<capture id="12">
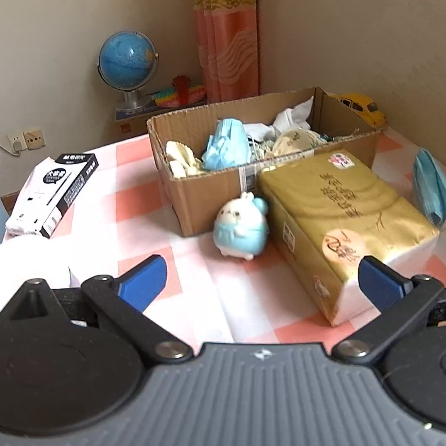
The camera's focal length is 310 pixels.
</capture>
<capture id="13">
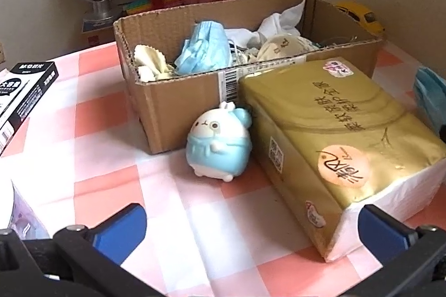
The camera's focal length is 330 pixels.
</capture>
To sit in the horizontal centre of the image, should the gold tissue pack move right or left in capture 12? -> left
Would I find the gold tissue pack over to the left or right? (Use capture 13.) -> right
